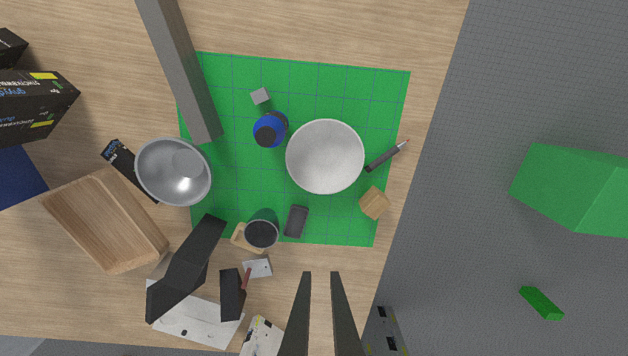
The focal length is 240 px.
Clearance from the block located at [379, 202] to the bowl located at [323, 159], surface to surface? 5 cm
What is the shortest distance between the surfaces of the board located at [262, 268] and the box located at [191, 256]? 7 cm
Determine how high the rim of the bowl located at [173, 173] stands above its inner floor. 5 cm
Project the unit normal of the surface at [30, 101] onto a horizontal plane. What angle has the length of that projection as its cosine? 0 degrees
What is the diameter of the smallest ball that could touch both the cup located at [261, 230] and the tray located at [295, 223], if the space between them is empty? 2 cm
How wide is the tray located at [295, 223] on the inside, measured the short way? 4 cm
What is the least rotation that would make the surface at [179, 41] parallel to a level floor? 90 degrees
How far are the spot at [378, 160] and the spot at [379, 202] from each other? 8 cm
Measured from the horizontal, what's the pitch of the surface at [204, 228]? 90 degrees
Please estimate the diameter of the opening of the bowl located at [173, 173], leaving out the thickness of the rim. 12 cm
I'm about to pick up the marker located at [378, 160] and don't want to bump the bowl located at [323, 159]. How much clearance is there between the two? 2 cm
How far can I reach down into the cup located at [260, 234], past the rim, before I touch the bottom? 6 cm
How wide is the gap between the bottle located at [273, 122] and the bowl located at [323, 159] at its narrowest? 1 cm
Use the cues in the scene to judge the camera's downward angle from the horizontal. 67 degrees
